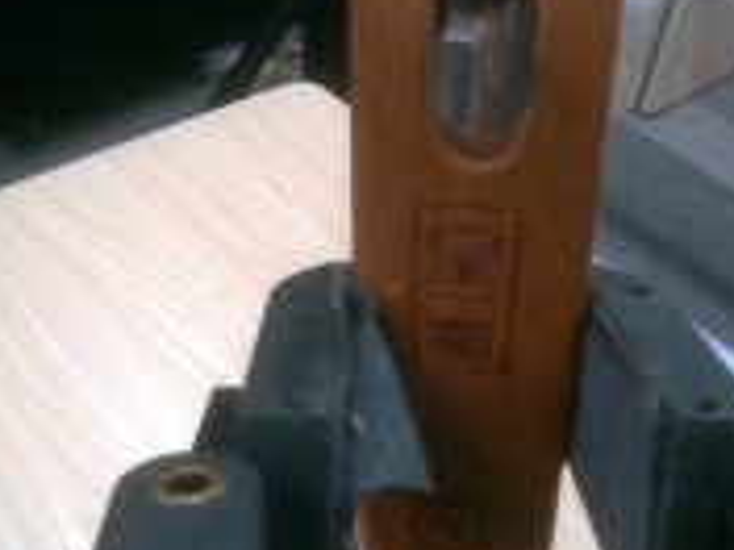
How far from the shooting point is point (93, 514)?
47.7 cm

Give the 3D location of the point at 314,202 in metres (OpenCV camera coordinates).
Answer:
(-0.038, -0.054, 0.672)

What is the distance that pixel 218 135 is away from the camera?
2.369 feet

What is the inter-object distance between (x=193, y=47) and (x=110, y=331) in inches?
41.92

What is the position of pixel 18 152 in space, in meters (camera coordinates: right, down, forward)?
(-0.548, -0.194, 1.430)

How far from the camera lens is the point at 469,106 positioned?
0.286 ft

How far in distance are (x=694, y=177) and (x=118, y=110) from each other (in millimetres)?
1207

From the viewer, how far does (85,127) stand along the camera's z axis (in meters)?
1.487

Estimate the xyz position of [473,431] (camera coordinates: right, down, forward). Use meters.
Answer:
(0.011, 0.016, 0.095)

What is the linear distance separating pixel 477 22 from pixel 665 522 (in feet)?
0.157

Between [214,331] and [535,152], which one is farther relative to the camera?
[214,331]

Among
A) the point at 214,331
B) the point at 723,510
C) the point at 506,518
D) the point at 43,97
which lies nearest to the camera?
the point at 723,510

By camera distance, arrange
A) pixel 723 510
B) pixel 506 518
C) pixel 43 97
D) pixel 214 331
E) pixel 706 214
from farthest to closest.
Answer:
pixel 706 214 > pixel 43 97 > pixel 214 331 > pixel 506 518 > pixel 723 510

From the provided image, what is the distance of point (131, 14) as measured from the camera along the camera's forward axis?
1407 millimetres

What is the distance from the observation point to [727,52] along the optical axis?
216.2cm

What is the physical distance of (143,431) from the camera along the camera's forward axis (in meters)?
0.516

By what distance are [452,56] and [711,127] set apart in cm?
218.4

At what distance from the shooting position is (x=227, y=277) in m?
0.610

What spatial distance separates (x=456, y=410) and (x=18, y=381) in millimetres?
493

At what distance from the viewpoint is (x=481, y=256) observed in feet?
0.295

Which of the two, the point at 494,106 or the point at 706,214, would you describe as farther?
the point at 706,214

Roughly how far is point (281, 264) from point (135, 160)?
0.157 m
